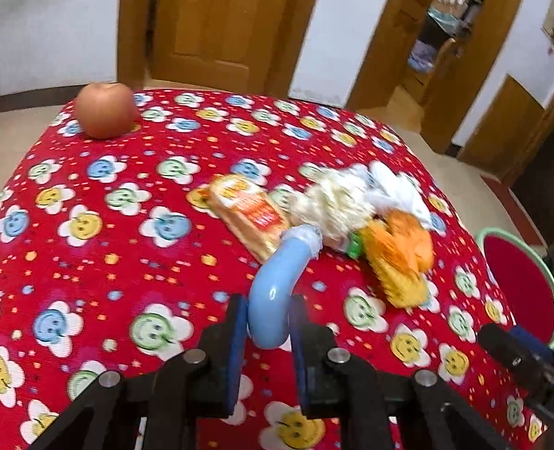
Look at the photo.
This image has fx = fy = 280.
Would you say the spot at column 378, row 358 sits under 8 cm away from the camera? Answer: No
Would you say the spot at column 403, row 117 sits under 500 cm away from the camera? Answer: Yes
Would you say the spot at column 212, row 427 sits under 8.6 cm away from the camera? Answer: No
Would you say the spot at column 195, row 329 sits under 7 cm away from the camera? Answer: No
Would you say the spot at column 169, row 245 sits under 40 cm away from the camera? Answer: Yes
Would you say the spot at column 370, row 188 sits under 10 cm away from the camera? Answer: No
